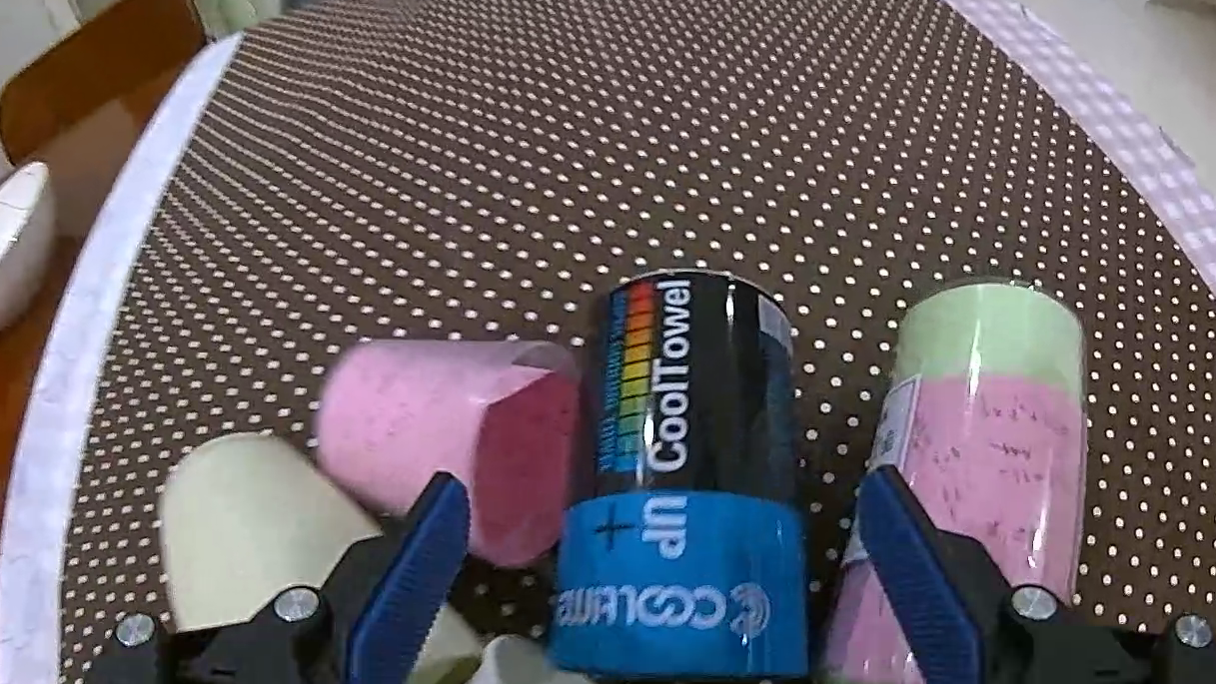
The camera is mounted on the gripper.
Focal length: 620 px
the black can at (680,571) z distance from camera: 13.0 cm
width of the black can at (680,571) in scene: 5.4 cm
the pink cup at (408,408) camera range: 16.4 cm
measured distance the black can at (680,571) to the pink cup at (408,408): 8.9 cm
